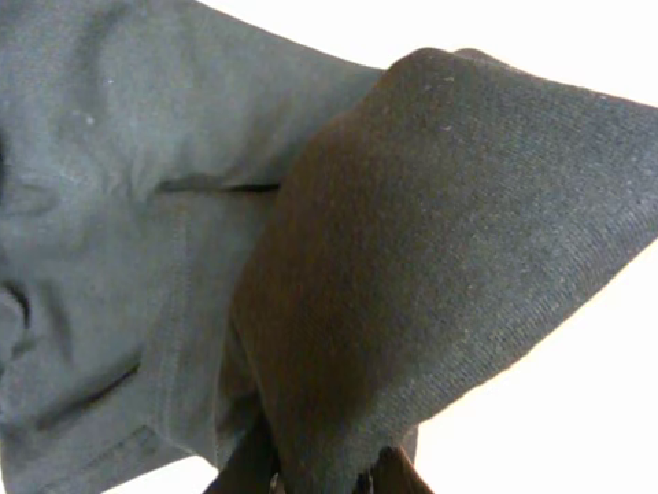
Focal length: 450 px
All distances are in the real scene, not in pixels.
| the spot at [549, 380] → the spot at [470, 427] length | 55 mm |
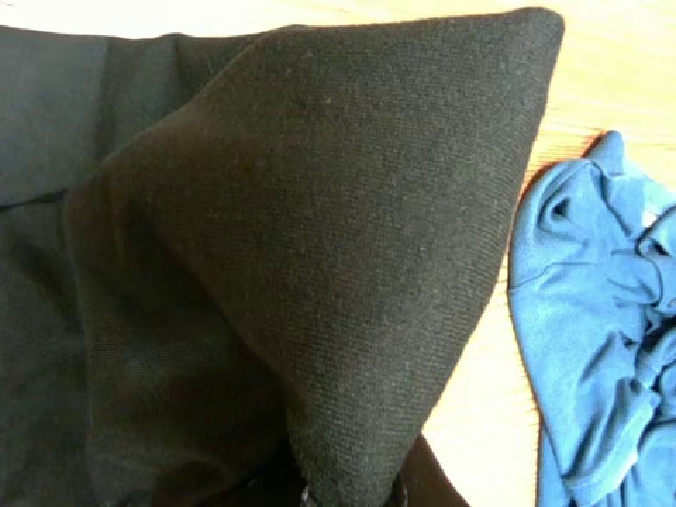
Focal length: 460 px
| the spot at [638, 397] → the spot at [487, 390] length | 172 mm |
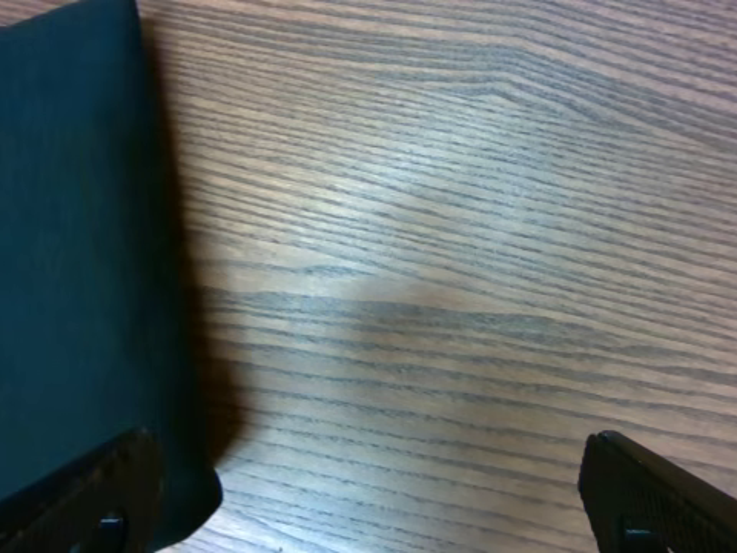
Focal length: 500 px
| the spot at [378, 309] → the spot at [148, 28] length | 158 mm |
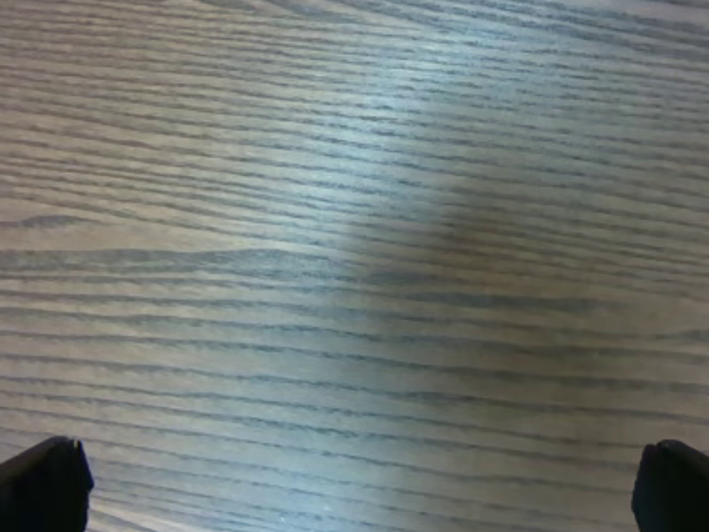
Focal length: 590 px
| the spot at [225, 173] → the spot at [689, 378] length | 174 mm |
